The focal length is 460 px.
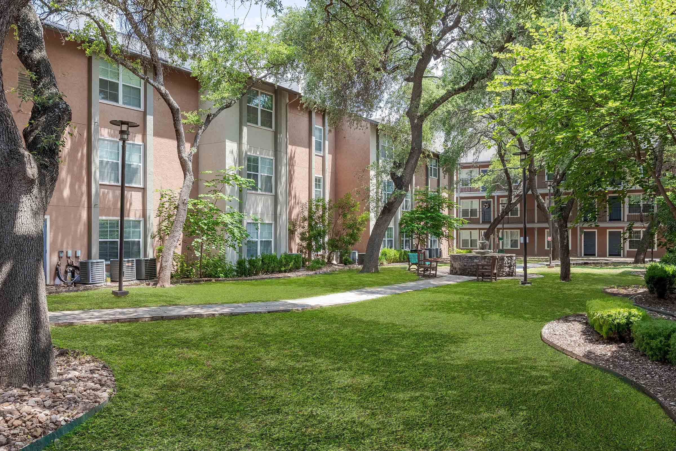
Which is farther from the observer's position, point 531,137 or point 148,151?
point 148,151

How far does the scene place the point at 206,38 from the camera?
1283 centimetres

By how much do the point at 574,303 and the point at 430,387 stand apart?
869 cm

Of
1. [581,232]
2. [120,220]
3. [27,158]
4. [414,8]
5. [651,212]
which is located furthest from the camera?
[581,232]

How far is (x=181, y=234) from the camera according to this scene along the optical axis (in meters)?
18.2

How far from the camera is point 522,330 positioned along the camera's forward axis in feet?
28.2

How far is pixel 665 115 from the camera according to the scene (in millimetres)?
8805

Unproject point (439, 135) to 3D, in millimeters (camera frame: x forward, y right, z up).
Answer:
(33625, 7390, 6549)

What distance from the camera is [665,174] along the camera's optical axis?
16828 mm

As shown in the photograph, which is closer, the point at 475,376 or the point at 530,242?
the point at 475,376

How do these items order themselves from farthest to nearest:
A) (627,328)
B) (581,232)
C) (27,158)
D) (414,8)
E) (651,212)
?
(581,232), (651,212), (414,8), (627,328), (27,158)

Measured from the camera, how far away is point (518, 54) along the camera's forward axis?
421 inches

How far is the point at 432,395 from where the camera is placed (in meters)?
4.97

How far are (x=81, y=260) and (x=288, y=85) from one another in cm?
1260

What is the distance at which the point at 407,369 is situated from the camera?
19.6ft

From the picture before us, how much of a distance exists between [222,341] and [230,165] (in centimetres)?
1346

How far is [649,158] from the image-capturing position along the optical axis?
11.3 metres

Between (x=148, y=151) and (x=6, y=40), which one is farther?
(x=148, y=151)

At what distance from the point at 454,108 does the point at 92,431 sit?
24.1 metres

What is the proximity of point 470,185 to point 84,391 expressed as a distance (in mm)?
36082

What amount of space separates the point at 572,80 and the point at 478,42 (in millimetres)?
10304

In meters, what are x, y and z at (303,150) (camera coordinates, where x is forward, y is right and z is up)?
(25.23, -1.88, 4.12)

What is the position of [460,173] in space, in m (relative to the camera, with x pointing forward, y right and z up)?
(44.16, 11.72, 4.99)
